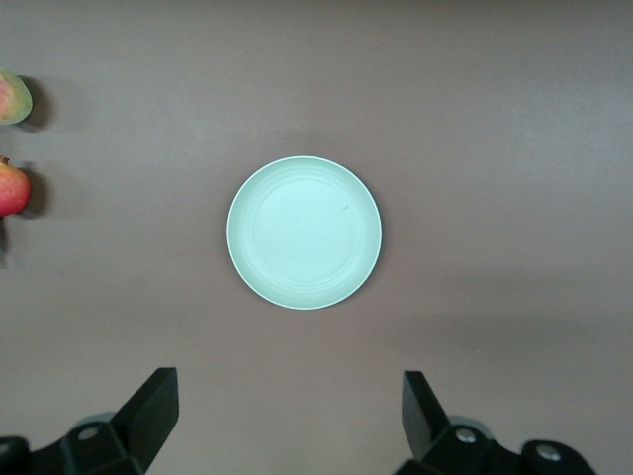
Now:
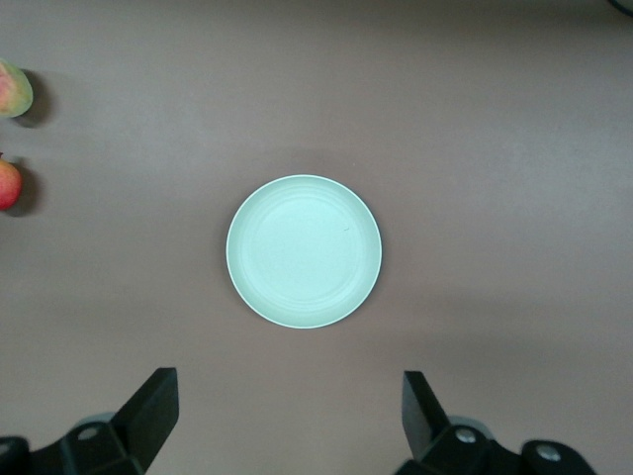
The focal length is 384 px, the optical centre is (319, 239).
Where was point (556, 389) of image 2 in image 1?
[573, 358]
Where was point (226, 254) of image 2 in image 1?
[228, 241]
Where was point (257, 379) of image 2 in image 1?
[268, 362]
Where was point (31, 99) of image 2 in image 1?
[30, 104]
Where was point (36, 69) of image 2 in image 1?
[32, 75]
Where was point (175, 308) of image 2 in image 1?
[184, 297]
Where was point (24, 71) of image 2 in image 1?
[21, 77]
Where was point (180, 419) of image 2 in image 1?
[197, 404]
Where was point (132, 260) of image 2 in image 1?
[139, 253]
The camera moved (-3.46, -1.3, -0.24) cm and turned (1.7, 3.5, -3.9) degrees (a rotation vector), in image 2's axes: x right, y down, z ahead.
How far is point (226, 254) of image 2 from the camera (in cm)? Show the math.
Match in image 1: (228, 241)
Lens distortion: small
With the camera's turn undone = (228, 241) rotated by (-1.7, -3.5, 3.9) degrees = (202, 245)
Shift in x = 202 − 226 = -24 px
Pixels from centre = 202 − 319 = -117 px
Depth = (focal length × move right − pixels from centre × move ahead) / shift = (384 × (-3.46) − (-117) × (-0.24)) / (-24) = (-1328.64 − 28.08) / (-24) = -1356.72 / (-24) = 56.5 cm
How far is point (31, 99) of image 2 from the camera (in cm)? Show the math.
Match in image 1: (30, 104)
Lens distortion: small
With the camera's turn undone = (30, 104) rotated by (-1.7, -3.5, 3.9) degrees = (5, 90)
Shift in x = 5 − 31 = -26 px
Pixels from centre = 5 − 319 = -314 px
Depth = (focal length × move right − pixels from centre × move ahead) / shift = (384 × (-3.46) − (-314) × (-0.24)) / (-26) = (-1328.64 − 75.36) / (-26) = -1404 / (-26) = 54.0 cm
